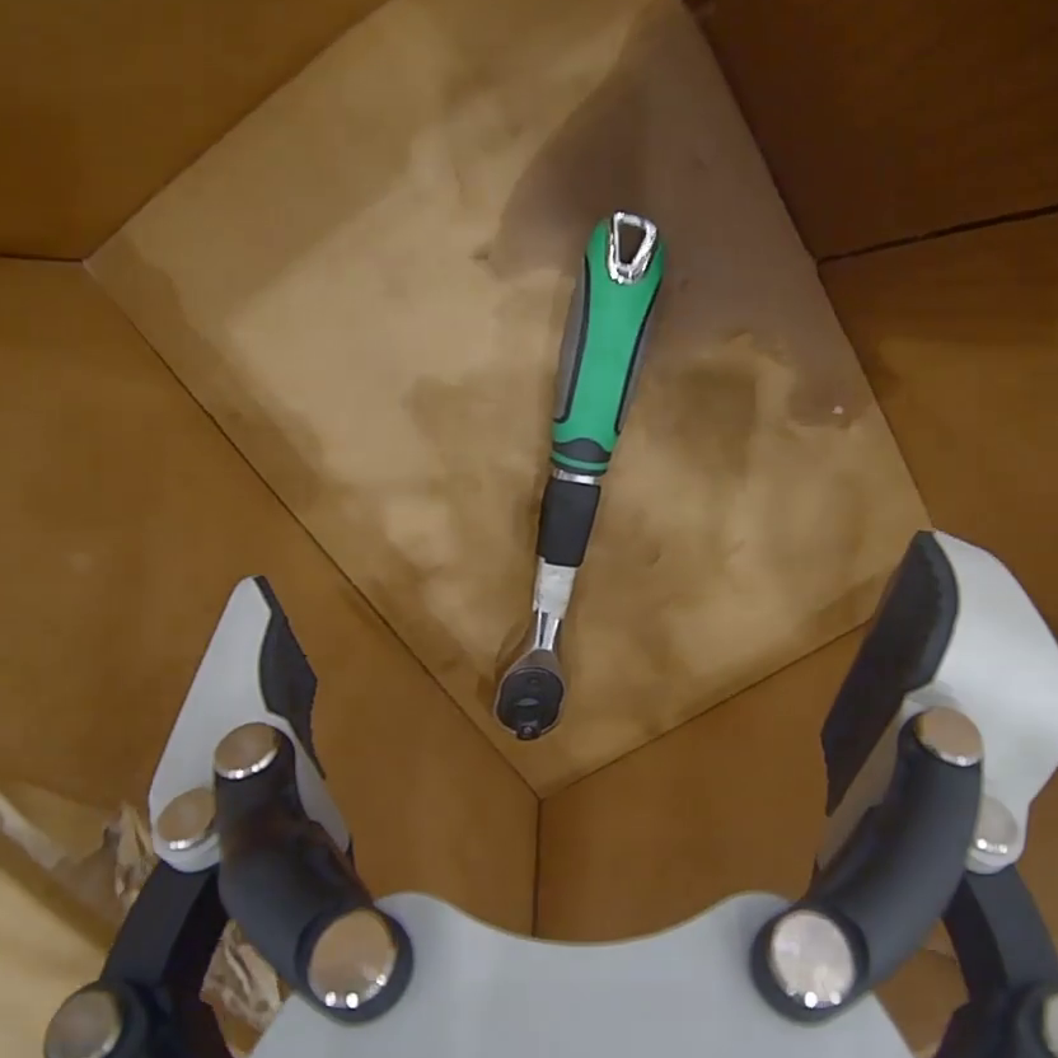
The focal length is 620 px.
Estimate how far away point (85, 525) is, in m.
0.15
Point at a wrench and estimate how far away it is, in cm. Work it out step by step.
Pixel: (580, 441)
Endpoints: (513, 732), (635, 214)
Apparent size = √((635 − 513)² + (732 − 214)²) = 532 px
Real size ≈ 20.1 cm
Distance from the camera = focal length × real size ÷ apparent size = 620 × 20.1 ÷ 532 = 23.4 cm
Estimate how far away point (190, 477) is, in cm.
20.0
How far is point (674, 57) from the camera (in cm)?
19.7
